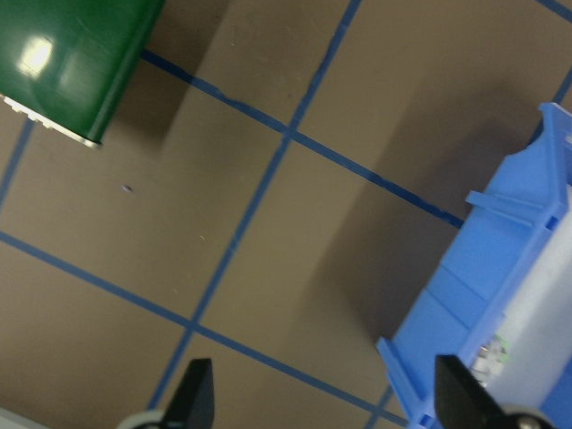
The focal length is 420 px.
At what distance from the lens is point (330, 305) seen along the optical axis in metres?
0.479

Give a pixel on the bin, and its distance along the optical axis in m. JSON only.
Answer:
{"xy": [506, 295], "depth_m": 0.337}

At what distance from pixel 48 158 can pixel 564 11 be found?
1.821 feet

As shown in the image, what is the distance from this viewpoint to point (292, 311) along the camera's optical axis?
47.9 centimetres

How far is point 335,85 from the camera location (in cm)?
43.4

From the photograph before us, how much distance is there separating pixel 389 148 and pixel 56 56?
32.3 cm

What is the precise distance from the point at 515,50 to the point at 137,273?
467mm

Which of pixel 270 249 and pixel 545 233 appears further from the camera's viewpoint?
pixel 270 249

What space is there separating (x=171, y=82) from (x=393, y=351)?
1.209 feet

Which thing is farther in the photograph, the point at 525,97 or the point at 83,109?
the point at 525,97

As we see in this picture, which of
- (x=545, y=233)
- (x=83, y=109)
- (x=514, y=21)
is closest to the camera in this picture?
(x=545, y=233)

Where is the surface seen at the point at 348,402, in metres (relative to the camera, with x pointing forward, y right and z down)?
(0.502, 0.074, 0.224)

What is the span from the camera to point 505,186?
0.417 m

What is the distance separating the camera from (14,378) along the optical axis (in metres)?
0.483

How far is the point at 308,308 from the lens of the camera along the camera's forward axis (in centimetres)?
47.8

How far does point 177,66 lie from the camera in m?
0.426

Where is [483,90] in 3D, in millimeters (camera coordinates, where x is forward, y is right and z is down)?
(439, 207, -130)

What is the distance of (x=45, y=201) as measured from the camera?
0.447 metres
